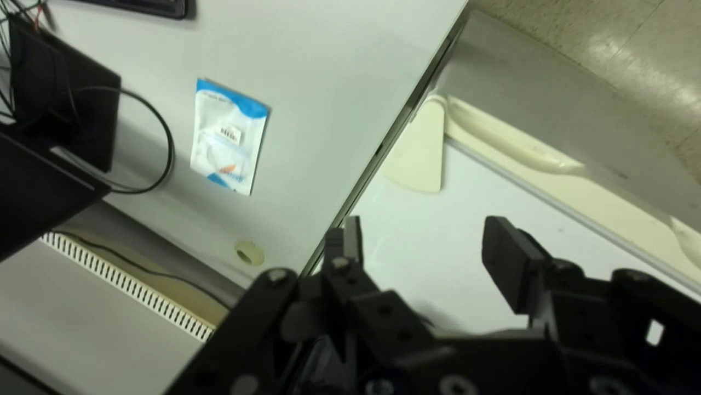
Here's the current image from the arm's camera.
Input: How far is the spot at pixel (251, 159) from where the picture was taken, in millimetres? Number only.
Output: 755
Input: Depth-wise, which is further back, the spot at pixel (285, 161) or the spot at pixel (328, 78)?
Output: spot at pixel (285, 161)
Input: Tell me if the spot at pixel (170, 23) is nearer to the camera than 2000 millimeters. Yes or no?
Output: Yes.
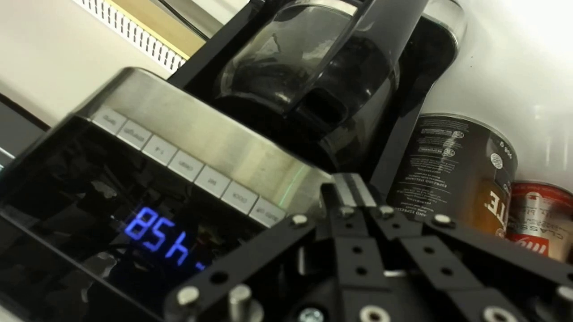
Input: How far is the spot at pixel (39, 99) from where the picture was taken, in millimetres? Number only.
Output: 508
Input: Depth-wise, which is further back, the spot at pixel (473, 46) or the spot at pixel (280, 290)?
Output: spot at pixel (473, 46)
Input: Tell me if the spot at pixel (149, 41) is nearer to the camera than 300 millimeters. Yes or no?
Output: No.
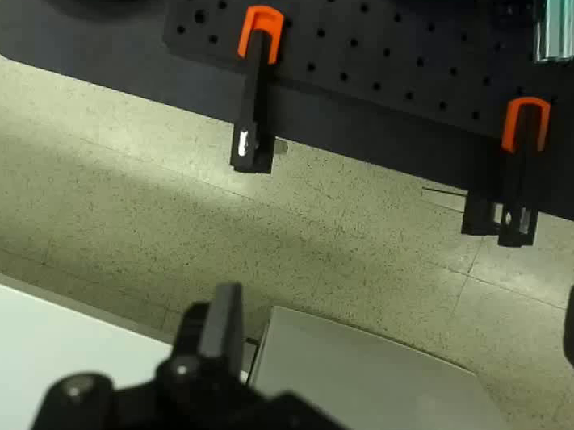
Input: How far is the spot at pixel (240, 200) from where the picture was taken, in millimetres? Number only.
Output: 1386
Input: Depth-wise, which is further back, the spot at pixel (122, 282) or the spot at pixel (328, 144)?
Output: spot at pixel (122, 282)
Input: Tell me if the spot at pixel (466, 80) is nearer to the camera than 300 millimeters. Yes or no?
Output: No.
